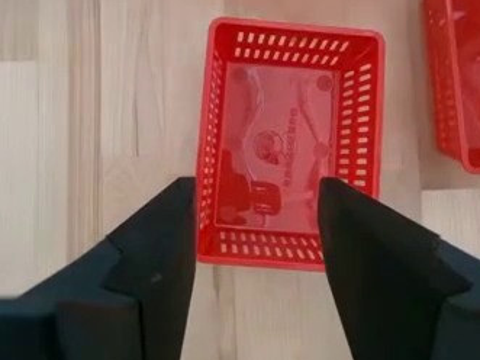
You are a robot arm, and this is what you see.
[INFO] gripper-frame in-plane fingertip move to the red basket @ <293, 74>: 0.047 meters right, 0.037 meters down
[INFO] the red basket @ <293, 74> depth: 0.355 meters
